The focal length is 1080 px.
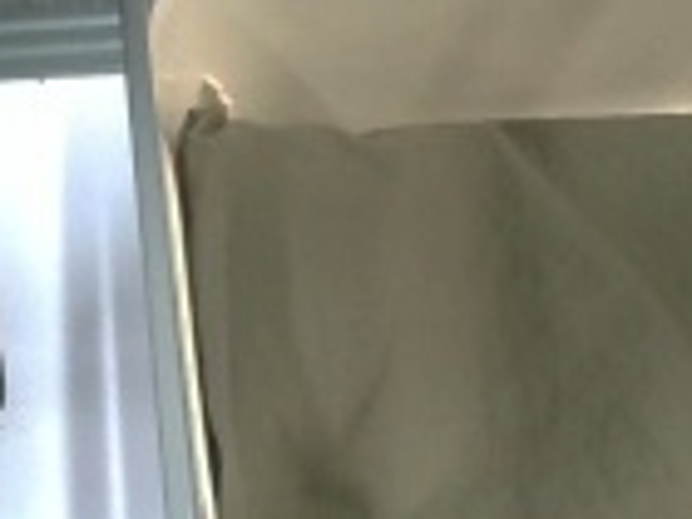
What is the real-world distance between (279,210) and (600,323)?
0.078 metres

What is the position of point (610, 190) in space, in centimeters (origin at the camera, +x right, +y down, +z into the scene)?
(7.2, -1.9, 28.7)

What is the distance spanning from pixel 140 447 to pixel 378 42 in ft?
0.382

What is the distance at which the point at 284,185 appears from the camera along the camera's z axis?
25.3cm

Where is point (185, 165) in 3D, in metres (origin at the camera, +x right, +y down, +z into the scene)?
(-0.036, -0.022, 0.247)

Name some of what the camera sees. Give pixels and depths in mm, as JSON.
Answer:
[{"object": "grey-rimmed bin", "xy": [175, 457], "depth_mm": 171}]

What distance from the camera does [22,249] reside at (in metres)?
0.289

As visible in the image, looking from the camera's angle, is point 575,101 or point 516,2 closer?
point 516,2

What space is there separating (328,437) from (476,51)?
116mm

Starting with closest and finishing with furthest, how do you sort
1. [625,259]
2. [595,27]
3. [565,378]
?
[565,378]
[625,259]
[595,27]

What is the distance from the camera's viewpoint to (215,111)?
0.858 feet

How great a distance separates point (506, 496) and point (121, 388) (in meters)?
0.105

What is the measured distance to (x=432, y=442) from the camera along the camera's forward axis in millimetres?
224

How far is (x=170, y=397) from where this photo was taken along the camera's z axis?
0.175 metres

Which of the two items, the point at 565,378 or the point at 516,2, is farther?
the point at 516,2

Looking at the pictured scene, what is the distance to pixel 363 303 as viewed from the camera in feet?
0.791

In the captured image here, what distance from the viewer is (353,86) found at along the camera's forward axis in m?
0.283

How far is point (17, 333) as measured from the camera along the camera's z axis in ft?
0.908
